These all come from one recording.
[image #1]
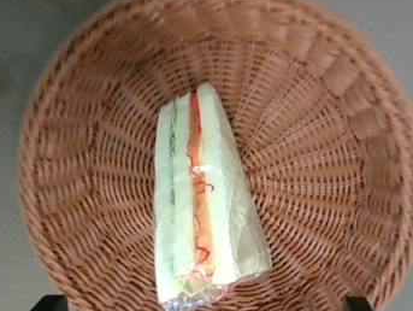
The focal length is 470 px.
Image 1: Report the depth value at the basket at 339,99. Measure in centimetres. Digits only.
34.4
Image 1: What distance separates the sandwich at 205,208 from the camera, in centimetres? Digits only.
28.7
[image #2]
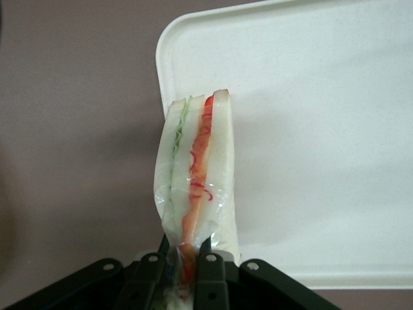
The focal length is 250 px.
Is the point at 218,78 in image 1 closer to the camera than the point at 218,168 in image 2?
no
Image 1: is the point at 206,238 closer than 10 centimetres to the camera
no
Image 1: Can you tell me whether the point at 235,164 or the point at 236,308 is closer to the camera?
point at 235,164
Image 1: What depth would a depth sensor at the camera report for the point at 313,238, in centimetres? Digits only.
36.3
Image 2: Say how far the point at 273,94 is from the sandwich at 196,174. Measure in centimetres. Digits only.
11.5
